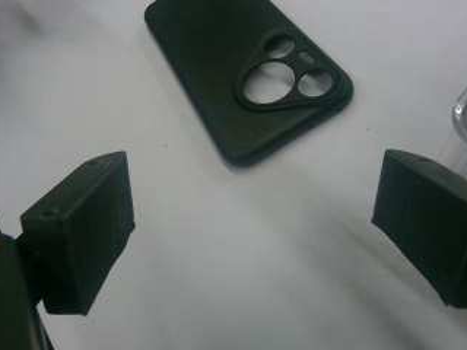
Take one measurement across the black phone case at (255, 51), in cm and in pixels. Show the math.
Real size ≈ 7.3 cm
Opposite edges: (188, 92), (295, 28)
Size in the image = √((295 − 188)² + (92 − 28)²) = 125 px
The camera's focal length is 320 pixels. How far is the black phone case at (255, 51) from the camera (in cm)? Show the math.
Depth = focal length × real size / size in the image = 320 × 7.3 / 125 = 18.7 cm
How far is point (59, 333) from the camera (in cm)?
16.2
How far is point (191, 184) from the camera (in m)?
0.173
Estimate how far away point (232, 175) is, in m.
0.167
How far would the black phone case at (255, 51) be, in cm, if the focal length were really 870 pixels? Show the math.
Depth = focal length × real size / size in the image = 870 × 7.3 / 125 = 50.8 cm
